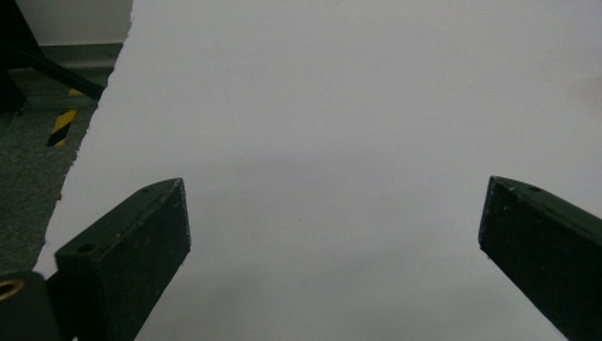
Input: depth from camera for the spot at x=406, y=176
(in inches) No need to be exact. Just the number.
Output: 7
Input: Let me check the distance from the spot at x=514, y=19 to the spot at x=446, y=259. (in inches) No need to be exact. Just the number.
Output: 13
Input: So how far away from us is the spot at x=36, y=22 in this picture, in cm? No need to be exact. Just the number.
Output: 131
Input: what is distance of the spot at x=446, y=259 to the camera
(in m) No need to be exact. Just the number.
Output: 0.15
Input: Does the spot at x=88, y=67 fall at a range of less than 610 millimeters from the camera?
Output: No
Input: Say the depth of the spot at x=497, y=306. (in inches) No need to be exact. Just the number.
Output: 6
